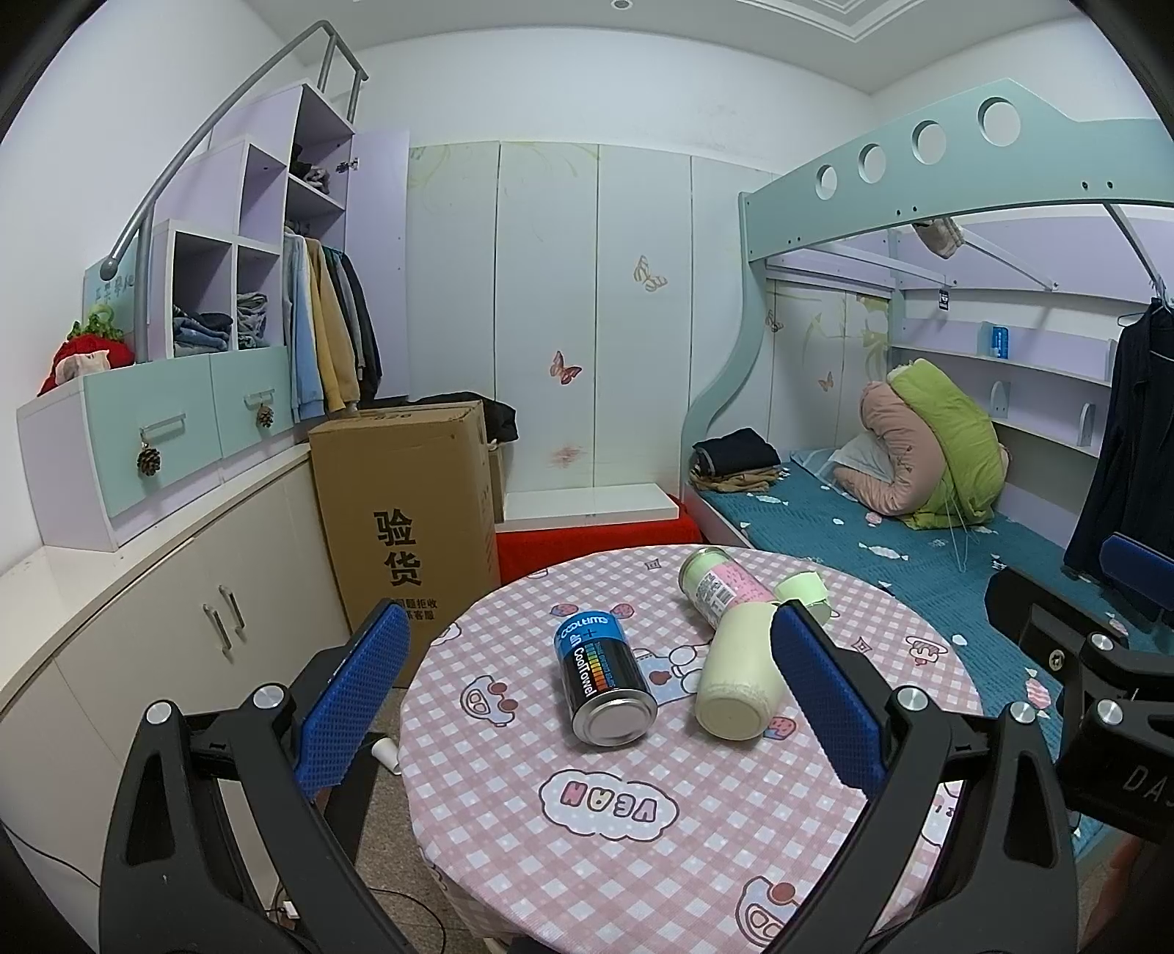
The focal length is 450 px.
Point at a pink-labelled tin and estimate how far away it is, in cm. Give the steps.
Position in the image: (723, 584)
Edges: (695, 607), (742, 567)
Size in pixels = √((742 − 695)² + (607 − 567)²) = 62 px
Real size ≈ 6.5 cm
Distance from the camera = focal length × real size ÷ size in pixels = 450 × 6.5 ÷ 62 = 47.2 cm
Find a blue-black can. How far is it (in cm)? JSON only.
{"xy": [603, 679], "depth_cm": 30.9}
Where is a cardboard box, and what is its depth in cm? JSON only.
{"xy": [403, 507], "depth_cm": 109.5}
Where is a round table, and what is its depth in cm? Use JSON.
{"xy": [624, 845], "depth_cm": 22.5}
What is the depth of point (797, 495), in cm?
163.7
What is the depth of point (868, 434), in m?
1.573
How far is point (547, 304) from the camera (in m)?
1.687
